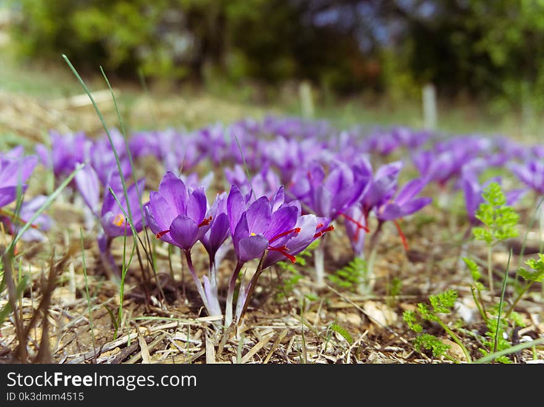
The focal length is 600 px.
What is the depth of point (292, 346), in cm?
38.4
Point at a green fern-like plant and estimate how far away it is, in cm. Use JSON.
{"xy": [494, 222], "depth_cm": 43.4}
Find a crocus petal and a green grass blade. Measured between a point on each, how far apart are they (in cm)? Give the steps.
Crocus petal: at (294, 240), depth ≈ 35.1 cm
Green grass blade: at (107, 133), depth ≈ 35.8 cm
Difference in the image plane ≈ 12.8 cm
Depth difference = 35.8 − 35.1 = 0.7 cm
Distance = √(difference in the image plane² + depth difference²) = √(12.8² + 0.7²) = 12.8 cm
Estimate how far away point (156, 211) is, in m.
0.343
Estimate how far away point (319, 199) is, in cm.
43.1
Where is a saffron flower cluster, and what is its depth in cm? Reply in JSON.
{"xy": [234, 223], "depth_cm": 35.4}
